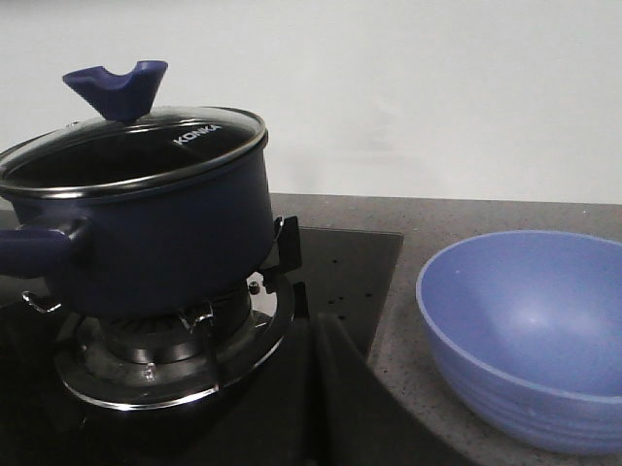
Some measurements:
Operator: Work out how far the pot @ <145, 244> is from the camera's viewpoint.
Robot: 0.258 m.
Operator: Work out how far the blue bowl @ <530, 336> is from the camera's viewpoint.
Robot: 0.322 m.
Operator: Work out how far the spot at pixel <319, 361> is from the camera's viewpoint.
Robot: 0.091 m.
Operator: Work out how far the spot at pixel <12, 232> is from the camera's viewpoint.
Robot: 0.217 m.
Operator: Work out how far the spot at pixel <252, 306> is from the camera's viewpoint.
Robot: 0.372 m.
Operator: Work out how far the spot at pixel <95, 77> is from the camera's viewpoint.
Robot: 0.288 m.
Operator: Would you say the spot at pixel <225, 263> or the spot at pixel <262, 389> is farther from the camera?
Robot: The spot at pixel <225, 263>.
Operator: Distance of the pot @ <145, 244> relative to the blue bowl @ <530, 336>?
Robot: 0.253 m.
